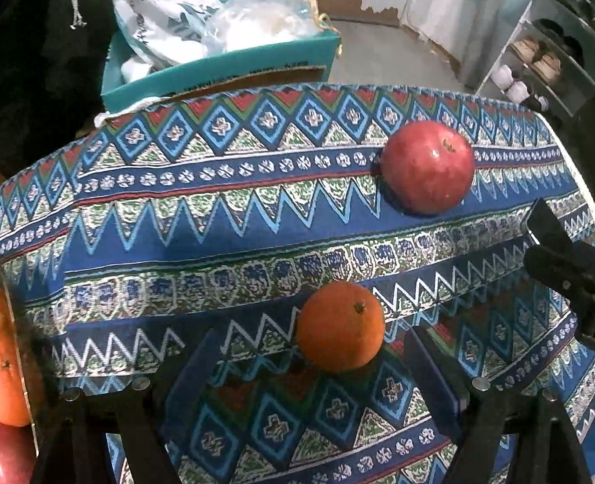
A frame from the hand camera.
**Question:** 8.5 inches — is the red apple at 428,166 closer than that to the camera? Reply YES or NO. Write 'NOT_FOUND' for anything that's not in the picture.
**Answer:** YES

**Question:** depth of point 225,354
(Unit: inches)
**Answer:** 5.2 inches

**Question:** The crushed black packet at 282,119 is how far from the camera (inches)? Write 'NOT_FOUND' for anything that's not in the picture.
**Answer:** NOT_FOUND

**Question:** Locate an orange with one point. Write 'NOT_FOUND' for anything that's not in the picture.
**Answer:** 340,326

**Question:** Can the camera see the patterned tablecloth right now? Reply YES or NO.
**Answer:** YES

